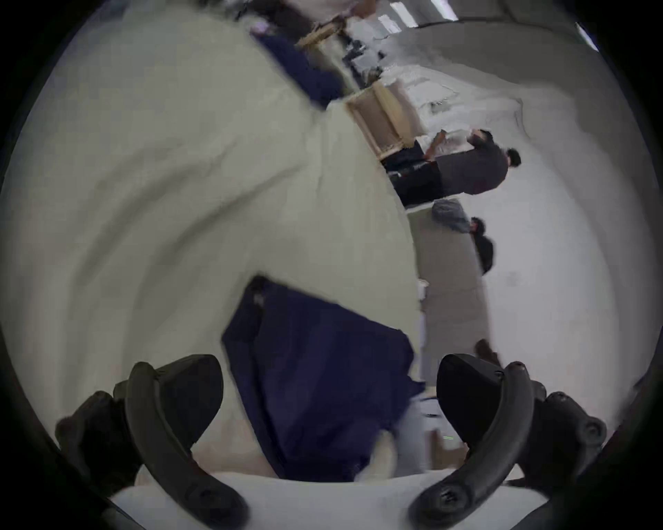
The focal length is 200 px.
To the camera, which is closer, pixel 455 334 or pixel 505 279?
pixel 455 334

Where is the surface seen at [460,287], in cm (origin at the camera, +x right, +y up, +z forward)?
(68.7, -11.8, 90.1)

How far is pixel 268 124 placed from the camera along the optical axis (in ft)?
0.708

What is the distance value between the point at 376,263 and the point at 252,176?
350mm

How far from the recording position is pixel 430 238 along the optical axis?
1111mm

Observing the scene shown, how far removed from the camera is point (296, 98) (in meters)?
0.301

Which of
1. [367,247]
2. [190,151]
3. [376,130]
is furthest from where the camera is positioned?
[376,130]

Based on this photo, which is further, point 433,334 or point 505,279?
point 505,279

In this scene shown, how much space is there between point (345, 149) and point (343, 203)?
212 millimetres

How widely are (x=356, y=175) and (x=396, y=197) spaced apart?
69.7cm

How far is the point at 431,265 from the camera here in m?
1.042

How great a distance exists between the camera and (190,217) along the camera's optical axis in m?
0.119

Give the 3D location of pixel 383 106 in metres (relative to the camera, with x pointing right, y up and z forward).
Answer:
(0.323, 0.996, 0.932)

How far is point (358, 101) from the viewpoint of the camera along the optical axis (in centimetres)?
101.9

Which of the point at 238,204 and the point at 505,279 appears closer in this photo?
the point at 238,204

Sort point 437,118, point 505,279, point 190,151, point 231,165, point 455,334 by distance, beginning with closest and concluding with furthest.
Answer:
point 190,151, point 231,165, point 455,334, point 505,279, point 437,118

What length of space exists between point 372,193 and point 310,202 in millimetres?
373

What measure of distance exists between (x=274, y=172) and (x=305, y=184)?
5.9 centimetres

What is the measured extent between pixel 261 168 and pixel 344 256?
7.14 inches

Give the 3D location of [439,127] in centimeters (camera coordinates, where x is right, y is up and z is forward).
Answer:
(196.5, 253.5, 265.8)

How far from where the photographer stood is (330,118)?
17.32 inches

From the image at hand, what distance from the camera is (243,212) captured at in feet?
0.537

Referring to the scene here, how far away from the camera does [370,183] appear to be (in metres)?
0.587
